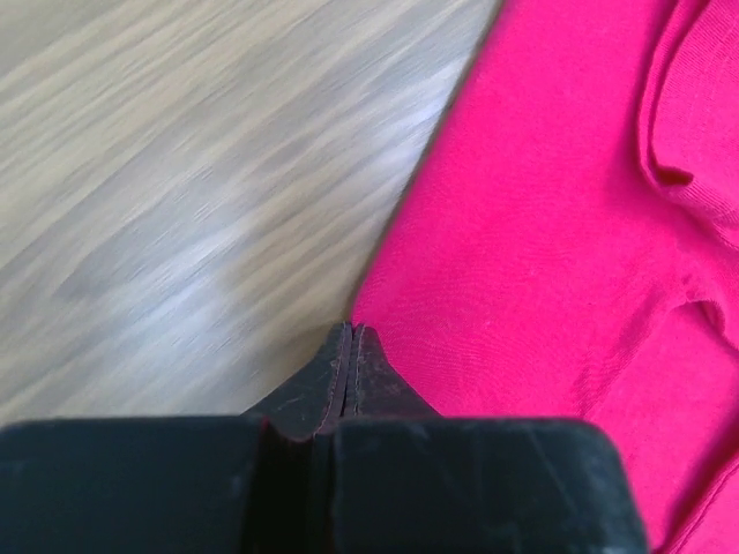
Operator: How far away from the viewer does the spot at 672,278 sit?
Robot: Somewhere near 16.1 cm.
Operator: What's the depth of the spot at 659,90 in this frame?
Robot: Roughly 14.9 cm from the viewpoint.
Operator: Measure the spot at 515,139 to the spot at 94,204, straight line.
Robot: Around 13.1 cm, point to point.
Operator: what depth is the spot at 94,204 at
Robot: It's roughly 13.2 cm from the lens.
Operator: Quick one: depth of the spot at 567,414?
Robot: Maybe 16.4 cm.
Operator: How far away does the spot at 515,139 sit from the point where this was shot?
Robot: Depth: 14.6 cm.
